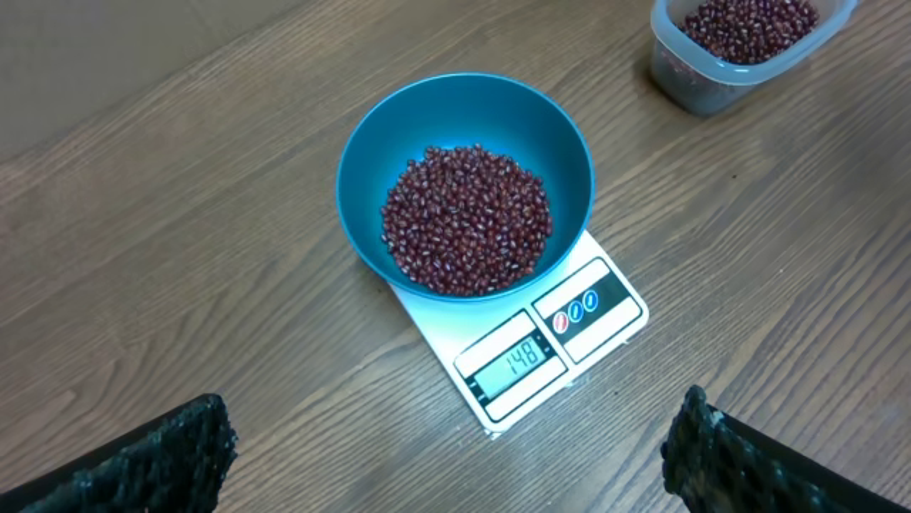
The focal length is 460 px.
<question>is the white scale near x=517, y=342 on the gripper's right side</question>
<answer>yes</answer>
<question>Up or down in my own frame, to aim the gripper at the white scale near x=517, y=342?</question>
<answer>down</answer>
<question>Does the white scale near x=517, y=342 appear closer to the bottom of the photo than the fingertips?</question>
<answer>no</answer>
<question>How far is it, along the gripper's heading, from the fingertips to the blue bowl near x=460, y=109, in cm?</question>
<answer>29.4</answer>
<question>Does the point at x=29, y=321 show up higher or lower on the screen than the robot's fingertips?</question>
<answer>higher</answer>
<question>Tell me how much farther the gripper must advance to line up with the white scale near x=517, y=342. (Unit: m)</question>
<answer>0.210</answer>
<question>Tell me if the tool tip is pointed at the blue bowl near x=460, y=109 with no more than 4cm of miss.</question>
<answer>yes</answer>
